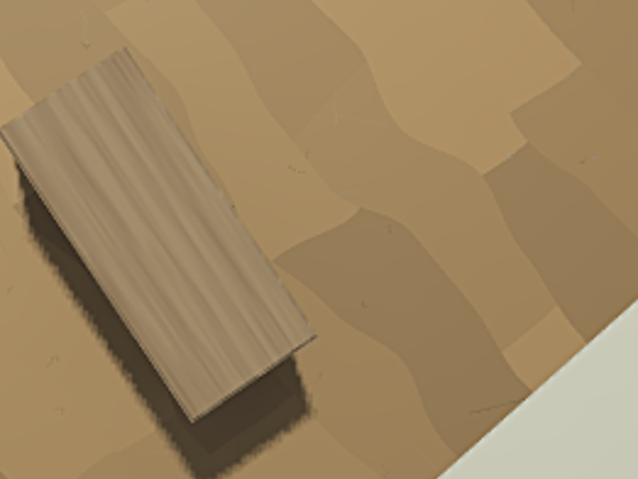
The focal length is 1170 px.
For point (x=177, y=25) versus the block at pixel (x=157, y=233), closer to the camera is the block at pixel (x=157, y=233).
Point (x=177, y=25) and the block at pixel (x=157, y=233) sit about 8.2 cm from each other.
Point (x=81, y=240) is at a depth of 27.2 cm.
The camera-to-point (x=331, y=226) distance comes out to 34.1 cm.
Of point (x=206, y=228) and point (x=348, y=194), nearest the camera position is point (x=206, y=228).
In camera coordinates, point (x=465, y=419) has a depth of 35.0 cm.
